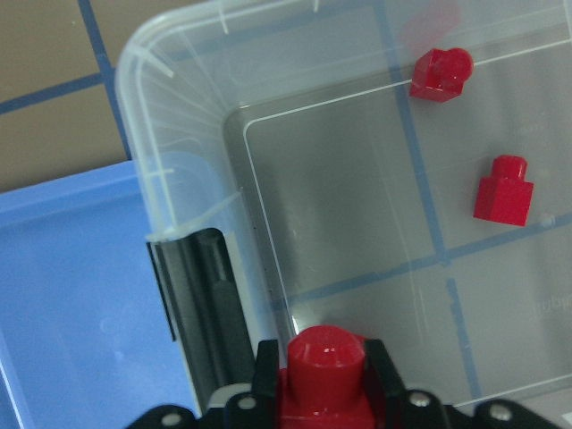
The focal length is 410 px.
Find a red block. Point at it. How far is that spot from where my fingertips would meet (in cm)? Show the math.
Where the fingertips would meet: pixel (320, 364), depth ≈ 16.0 cm
Red block: pixel (505, 196), depth ≈ 34.0 cm
Ahead = object depth - fingertip depth = 34.0 - 16.0 = 18.0 cm
Right of the fingertips ≈ 16.5 cm
Down from the fingertips ≈ -7.4 cm
Straight-line distance = √(ahead² + right² + down²) = √(18.0² + 16.5² + (-7.4)²) = 25.5 cm
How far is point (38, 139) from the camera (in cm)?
35.6
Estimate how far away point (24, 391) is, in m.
0.377
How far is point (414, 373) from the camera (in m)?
0.389
